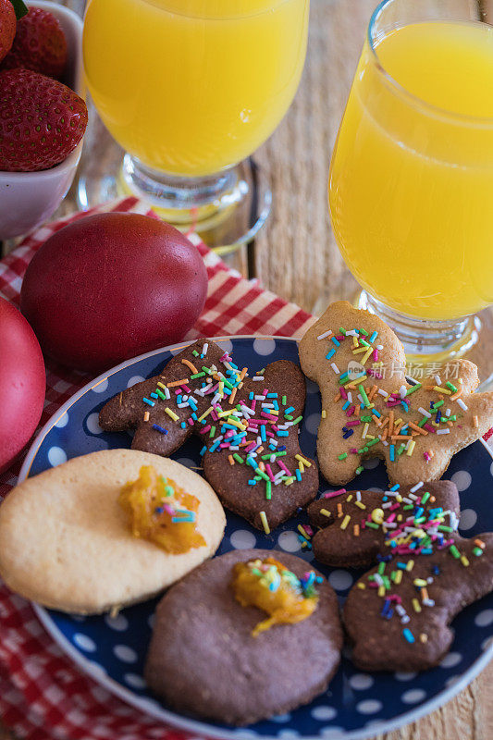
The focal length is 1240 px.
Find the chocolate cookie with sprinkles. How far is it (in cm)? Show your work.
Location: (227, 428)
Edges: (145, 380), (317, 486)
Size in the image = sqrt((317 - 145)^2 + (486 - 380)^2) = 202 px
Real size: about 5.9 cm
Depth = focal length * real size / size in the image = 1240 * 5.9 / 202 = 36.2 cm
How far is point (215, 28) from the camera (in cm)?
38.1
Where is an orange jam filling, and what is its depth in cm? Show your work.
Location: (275, 592)
Edges: (233, 575), (315, 608)
Size in the image = sqrt((315 - 233)^2 + (608 - 575)^2) = 88 px
Real size: about 2.3 cm
Depth = focal length * real size / size in the image = 1240 * 2.3 / 88 = 32.4 cm
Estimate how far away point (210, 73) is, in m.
0.39
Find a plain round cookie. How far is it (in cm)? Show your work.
Location: (229, 651)
Edges: (150, 646), (340, 649)
Size in the image = sqrt((340 - 150)^2 + (649 - 646)^2) = 190 px
Real size: about 4.7 cm
Depth = focal length * real size / size in the image = 1240 * 4.7 / 190 = 30.7 cm
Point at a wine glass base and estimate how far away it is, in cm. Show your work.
Location: (191, 201)
Edges: (78, 182), (268, 212)
Size in the image = sqrt((268 - 78)^2 + (212 - 182)^2) = 192 px
Real size: about 7.4 cm
Depth = focal length * real size / size in the image = 1240 * 7.4 / 192 = 47.8 cm
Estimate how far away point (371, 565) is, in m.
0.34
